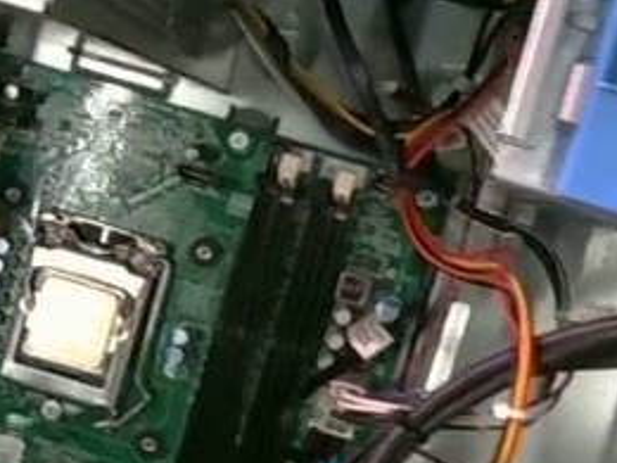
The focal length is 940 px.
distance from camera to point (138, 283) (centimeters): 36.1
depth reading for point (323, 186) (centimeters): 34.9
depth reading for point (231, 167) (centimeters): 35.9
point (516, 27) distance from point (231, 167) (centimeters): 11.7
